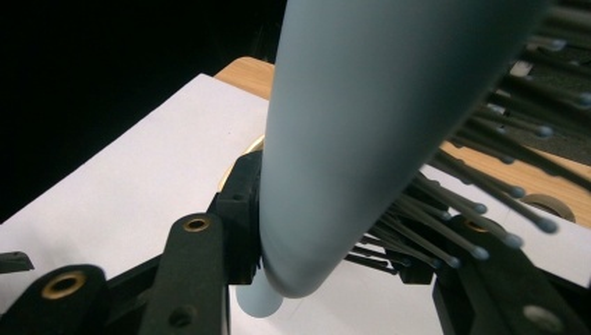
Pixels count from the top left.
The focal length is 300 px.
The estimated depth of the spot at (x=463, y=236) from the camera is 6.8cm.
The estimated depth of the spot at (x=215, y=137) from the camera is 44.7cm.
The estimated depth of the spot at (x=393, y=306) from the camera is 26.6cm.
